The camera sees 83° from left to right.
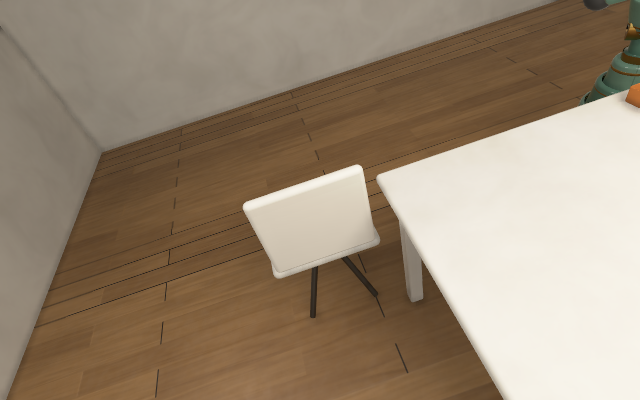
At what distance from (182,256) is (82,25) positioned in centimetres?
203.9

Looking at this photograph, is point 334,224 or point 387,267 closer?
point 334,224

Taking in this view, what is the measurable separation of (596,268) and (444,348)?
813 millimetres

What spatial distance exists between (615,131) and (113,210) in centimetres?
299.1

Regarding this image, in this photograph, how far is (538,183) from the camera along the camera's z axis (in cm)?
105.9

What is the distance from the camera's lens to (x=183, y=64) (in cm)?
313.5

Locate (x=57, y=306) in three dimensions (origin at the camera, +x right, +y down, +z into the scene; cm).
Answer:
(-158.0, 64.1, 216.8)

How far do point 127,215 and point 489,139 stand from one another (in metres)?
2.476

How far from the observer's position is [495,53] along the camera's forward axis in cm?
311.7

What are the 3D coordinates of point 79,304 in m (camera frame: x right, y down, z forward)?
(-1.428, 0.621, 2.139)

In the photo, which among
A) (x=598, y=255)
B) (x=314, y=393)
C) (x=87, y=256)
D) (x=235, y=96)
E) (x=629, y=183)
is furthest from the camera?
(x=235, y=96)

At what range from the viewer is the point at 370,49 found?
135.59 inches

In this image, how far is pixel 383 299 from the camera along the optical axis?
172.0 centimetres

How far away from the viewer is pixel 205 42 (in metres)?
3.064

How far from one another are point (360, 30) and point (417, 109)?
1.075 m

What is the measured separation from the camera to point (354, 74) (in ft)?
11.268

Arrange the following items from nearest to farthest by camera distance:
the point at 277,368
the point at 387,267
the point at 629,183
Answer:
the point at 629,183 < the point at 277,368 < the point at 387,267

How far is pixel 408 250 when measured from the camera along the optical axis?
1.400 meters

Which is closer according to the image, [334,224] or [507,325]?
[507,325]

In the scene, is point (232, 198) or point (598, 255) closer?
point (598, 255)

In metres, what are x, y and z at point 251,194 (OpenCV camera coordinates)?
(-0.477, -0.038, 2.505)

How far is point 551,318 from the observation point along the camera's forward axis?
787 millimetres

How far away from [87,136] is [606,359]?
386.4 cm
